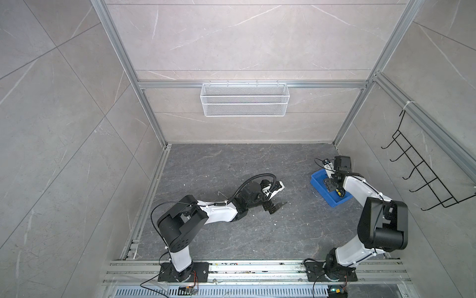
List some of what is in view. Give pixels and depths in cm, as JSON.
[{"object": "black wire hook rack", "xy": [446, 199], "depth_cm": 58.9}, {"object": "white wire mesh basket", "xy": [215, 102], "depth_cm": 95.9}]
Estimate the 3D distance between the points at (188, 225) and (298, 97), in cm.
87.5
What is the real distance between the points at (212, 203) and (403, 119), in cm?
84.8
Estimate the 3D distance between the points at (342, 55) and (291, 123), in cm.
42.2
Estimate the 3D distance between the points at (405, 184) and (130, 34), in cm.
130.6
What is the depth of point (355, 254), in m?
0.555
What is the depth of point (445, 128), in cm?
61.2
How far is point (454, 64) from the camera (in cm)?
59.2
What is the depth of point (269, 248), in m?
0.811
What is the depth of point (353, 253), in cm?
56.0
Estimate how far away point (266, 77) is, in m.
0.927
